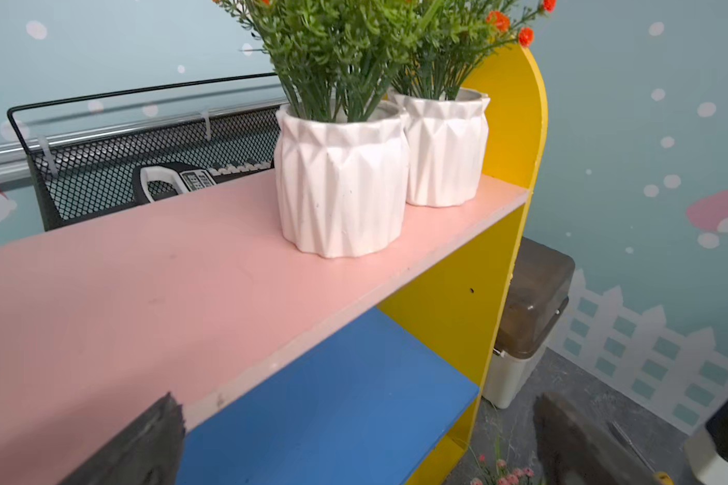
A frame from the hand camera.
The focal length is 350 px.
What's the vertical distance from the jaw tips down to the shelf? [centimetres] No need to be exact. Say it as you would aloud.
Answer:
four centimetres
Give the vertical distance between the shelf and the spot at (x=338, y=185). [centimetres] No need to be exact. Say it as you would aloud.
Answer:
five centimetres
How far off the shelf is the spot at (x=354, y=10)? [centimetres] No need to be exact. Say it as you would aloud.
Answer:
thirteen centimetres
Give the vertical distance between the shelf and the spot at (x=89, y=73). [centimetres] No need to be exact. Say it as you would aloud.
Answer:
seven centimetres
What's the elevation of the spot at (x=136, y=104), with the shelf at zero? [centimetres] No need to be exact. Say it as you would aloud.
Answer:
four centimetres
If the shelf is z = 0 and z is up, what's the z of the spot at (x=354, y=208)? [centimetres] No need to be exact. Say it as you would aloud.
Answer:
three centimetres
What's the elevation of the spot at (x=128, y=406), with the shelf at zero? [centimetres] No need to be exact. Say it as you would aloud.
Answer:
zero centimetres
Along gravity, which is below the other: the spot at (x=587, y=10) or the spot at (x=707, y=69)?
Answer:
the spot at (x=707, y=69)
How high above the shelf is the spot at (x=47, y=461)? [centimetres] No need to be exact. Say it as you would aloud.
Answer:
zero centimetres
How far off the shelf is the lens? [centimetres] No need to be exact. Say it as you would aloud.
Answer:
thirteen centimetres
